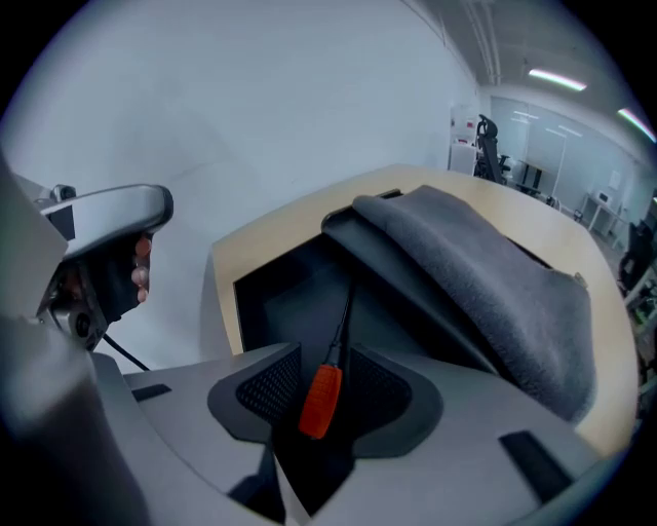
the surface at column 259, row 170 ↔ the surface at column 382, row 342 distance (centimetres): 52
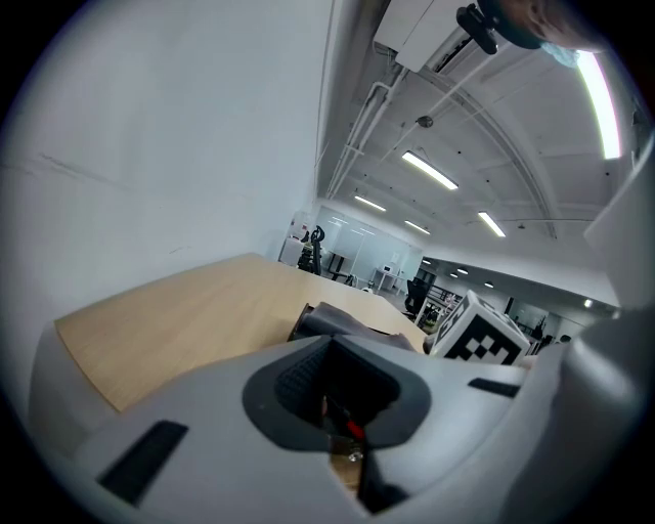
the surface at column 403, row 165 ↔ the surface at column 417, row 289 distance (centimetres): 269
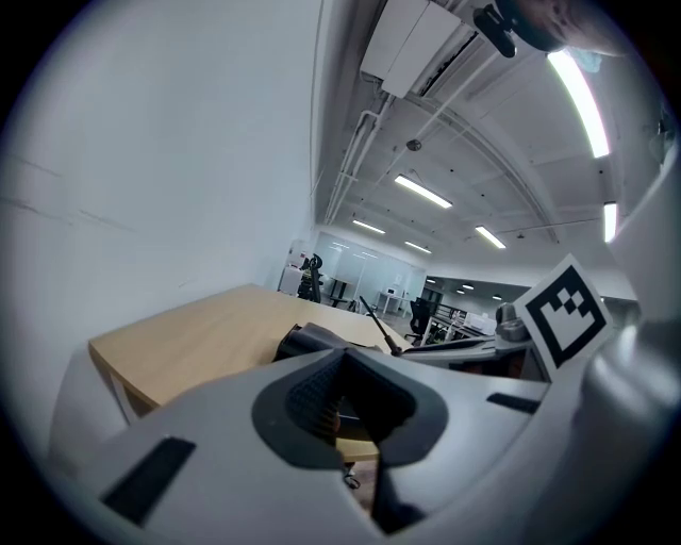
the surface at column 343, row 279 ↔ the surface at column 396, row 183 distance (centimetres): 281
